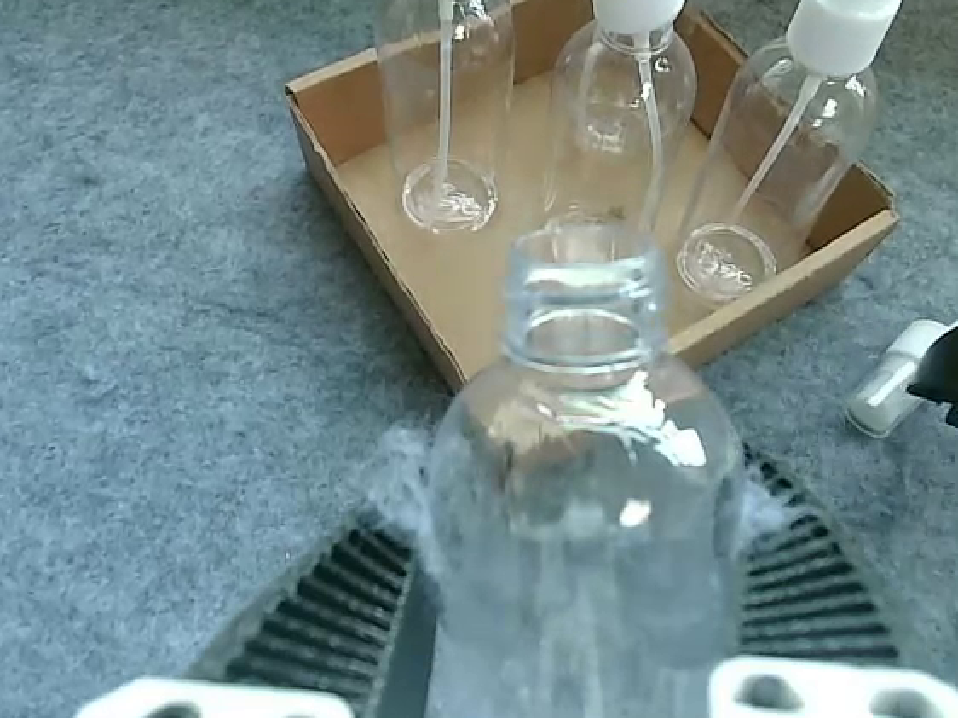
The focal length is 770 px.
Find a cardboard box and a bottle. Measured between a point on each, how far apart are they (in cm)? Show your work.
Cardboard box: pixel (444, 280), depth ~ 28.3 cm
Bottle: pixel (444, 29), depth ~ 21.8 cm
Difference in the image plane ~ 6.5 cm
Depth difference = 28.3 - 21.8 = 6.5 cm
Distance = sqrt(difference in the image plane**2 + depth difference**2) = sqrt(6.5**2 + 6.5**2) = 9.2 cm
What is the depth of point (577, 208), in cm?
25.2
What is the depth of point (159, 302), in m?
0.27
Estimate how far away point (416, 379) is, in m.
0.27
